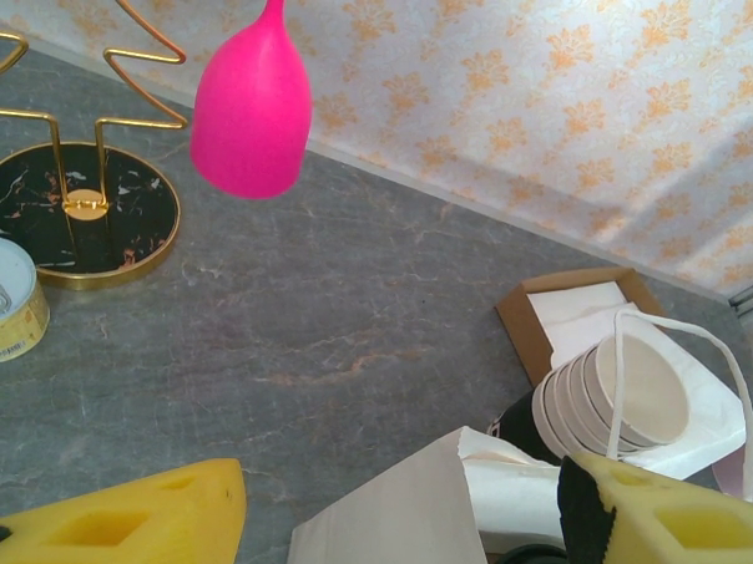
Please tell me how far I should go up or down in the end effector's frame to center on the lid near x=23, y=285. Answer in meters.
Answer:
Down: 0.067m
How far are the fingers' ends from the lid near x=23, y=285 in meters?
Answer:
Approx. 0.362m
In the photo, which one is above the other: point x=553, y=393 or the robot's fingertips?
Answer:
Point x=553, y=393
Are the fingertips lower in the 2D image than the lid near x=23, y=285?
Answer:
Yes
